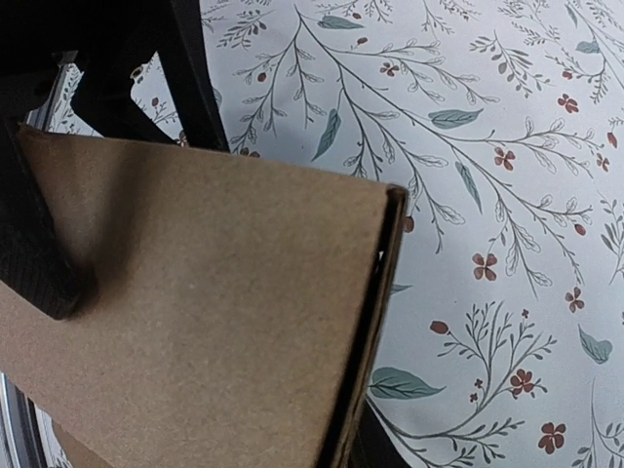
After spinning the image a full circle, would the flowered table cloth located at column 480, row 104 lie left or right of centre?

Right.

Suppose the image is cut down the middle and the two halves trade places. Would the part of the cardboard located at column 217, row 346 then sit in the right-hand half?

Yes.

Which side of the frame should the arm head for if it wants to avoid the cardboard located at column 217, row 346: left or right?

Right.

